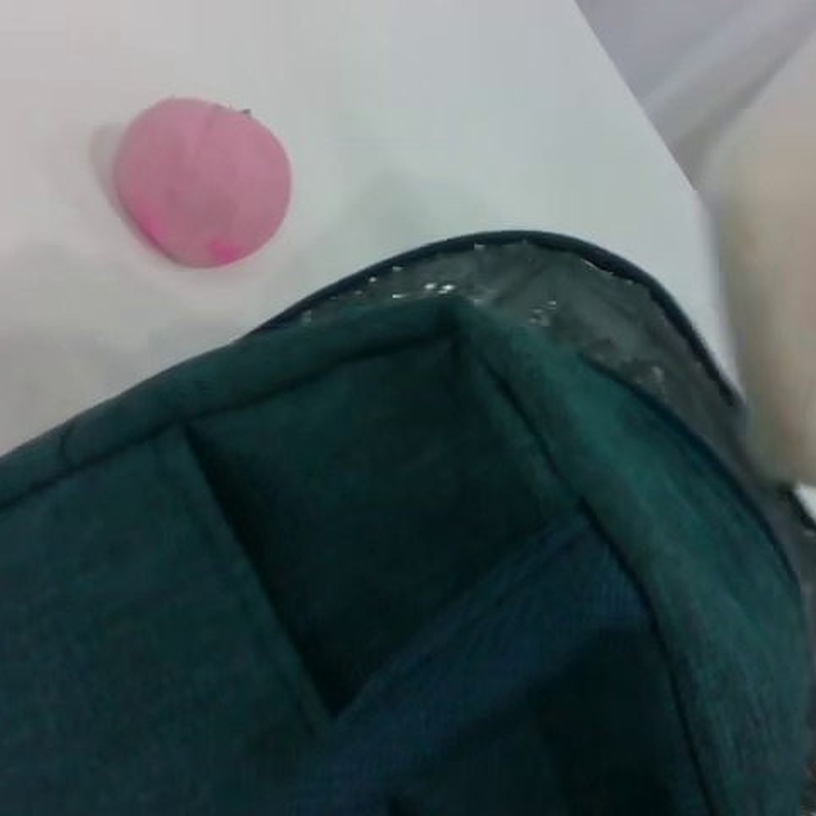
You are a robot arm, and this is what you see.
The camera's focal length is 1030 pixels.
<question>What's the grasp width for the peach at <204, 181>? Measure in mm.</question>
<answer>About 68 mm.</answer>
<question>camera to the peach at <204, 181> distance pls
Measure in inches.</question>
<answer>About 15.5 in.</answer>
